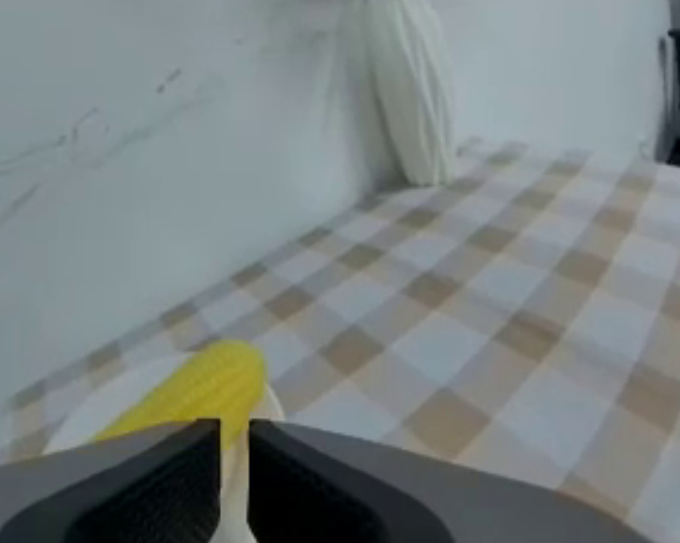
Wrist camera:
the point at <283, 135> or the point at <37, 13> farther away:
point at <283, 135>
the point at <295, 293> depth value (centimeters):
28
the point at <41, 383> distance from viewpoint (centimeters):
24
